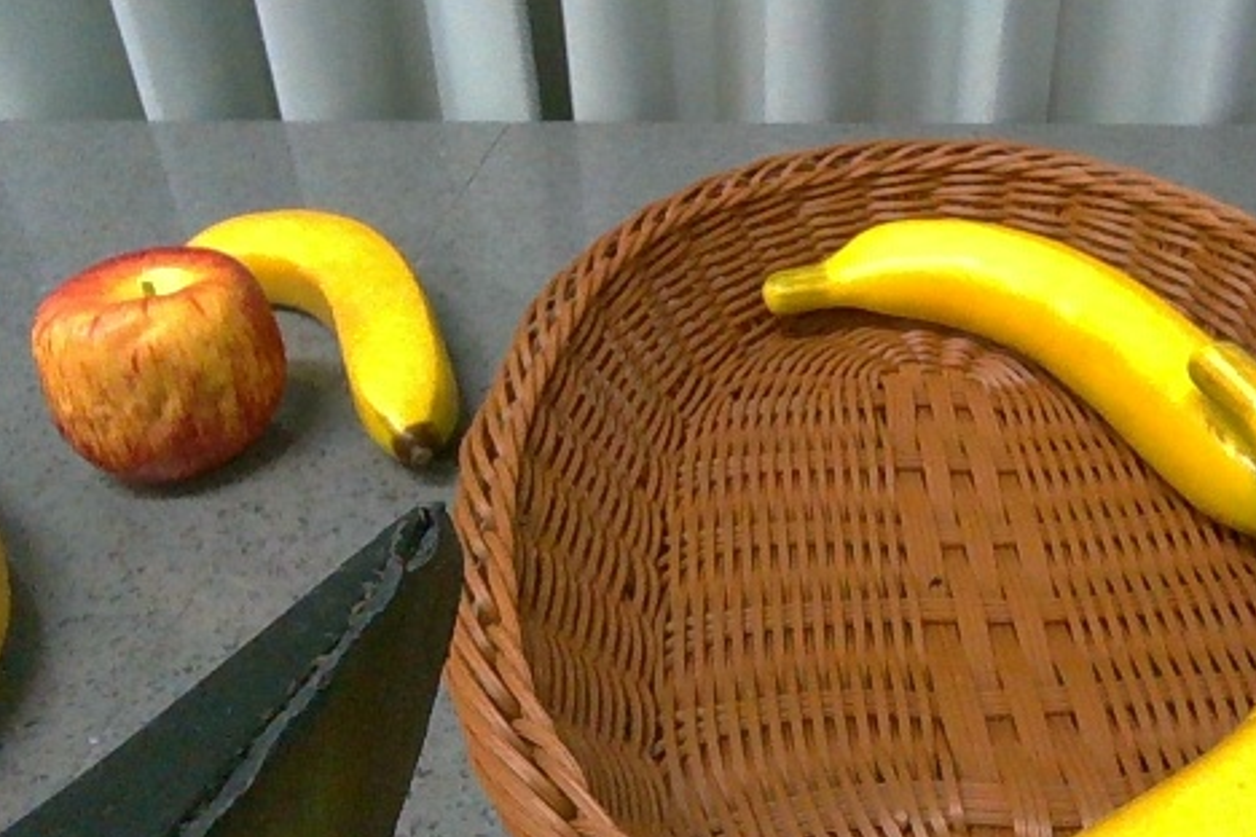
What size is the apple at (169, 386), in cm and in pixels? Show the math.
Physical size ≈ 7.3 cm
Opposite edges: (126, 255), (199, 474)
Apparent size = √((199 - 126)² + (474 - 255)²) = 231 px
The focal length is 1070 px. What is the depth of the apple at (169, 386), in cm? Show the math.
Depth = focal length × physical size / apparent size = 1070 × 7.3 / 231 = 33.8 cm
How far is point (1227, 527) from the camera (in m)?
0.305
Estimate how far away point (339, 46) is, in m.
0.622
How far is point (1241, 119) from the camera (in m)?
0.638
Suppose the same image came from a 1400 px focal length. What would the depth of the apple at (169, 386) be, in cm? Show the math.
Depth = focal length × physical size / apparent size = 1400 × 7.3 / 231 = 44.2 cm
